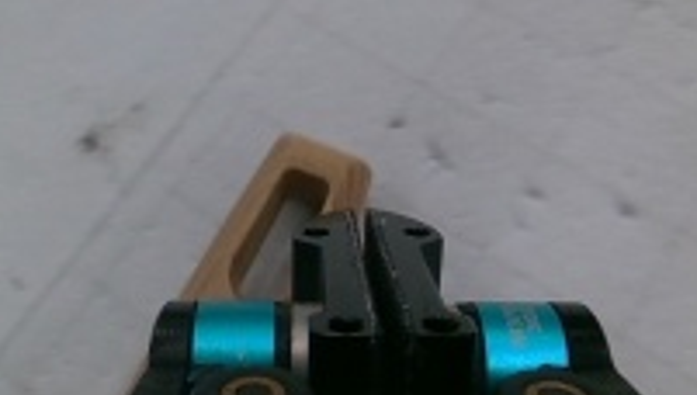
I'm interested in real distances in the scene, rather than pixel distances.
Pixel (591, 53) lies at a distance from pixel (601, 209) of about 1.1 inches.
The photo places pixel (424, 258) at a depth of 3.6 inches.
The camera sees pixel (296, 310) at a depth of 3.1 inches.
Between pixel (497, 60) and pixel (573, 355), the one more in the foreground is pixel (573, 355).
